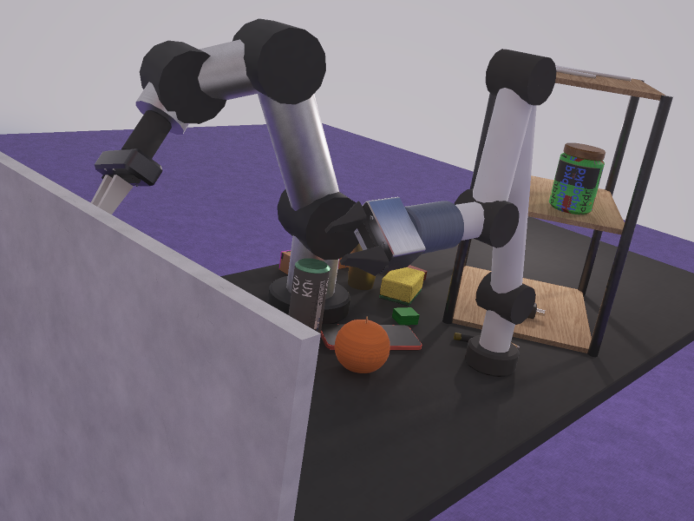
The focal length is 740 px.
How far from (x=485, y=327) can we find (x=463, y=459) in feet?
0.91

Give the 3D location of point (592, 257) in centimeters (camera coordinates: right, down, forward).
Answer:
(50.0, -0.6, 151.4)

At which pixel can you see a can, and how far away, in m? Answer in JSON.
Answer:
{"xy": [309, 292], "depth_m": 1.100}

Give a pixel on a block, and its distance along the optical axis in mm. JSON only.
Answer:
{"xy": [405, 316], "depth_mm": 1272}

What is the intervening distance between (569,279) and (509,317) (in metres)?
0.58

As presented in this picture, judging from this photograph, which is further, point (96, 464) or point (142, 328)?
point (96, 464)

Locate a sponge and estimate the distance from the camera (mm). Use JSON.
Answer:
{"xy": [402, 286], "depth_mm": 1351}

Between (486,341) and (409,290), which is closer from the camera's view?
(486,341)

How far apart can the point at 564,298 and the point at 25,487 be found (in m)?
1.02

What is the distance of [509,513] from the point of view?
211.9 centimetres

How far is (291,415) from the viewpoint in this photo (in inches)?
22.65

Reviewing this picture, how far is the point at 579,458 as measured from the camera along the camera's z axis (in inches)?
96.12

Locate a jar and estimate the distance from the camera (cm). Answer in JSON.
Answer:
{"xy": [577, 178], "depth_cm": 122.6}

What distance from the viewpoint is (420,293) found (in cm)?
142.3

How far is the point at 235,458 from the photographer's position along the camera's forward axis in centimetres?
63.6

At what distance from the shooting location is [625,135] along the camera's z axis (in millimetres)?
1427

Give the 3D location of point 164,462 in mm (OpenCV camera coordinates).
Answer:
(-177, 196, 720)

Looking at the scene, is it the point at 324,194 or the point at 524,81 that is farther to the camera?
the point at 324,194

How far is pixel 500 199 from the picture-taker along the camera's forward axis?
38.25 inches

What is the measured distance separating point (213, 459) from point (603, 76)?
1012 millimetres

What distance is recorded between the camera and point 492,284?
1.12 meters
